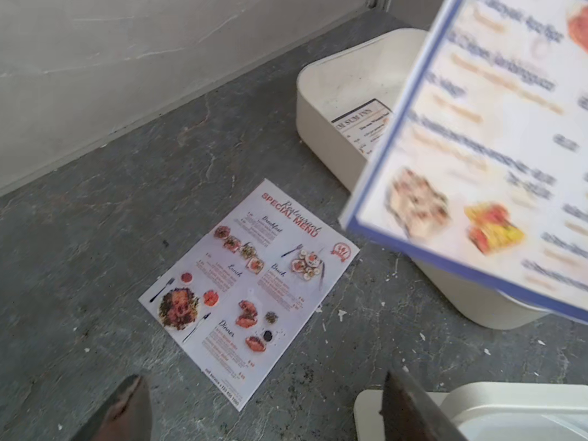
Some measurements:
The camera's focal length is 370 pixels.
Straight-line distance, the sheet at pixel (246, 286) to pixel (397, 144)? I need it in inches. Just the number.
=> 10.9
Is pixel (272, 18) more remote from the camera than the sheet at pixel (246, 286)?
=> yes
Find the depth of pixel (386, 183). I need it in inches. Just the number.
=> 5.8
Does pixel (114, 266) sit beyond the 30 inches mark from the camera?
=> no
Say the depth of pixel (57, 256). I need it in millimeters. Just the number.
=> 378
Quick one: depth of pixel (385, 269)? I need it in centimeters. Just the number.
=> 42.0
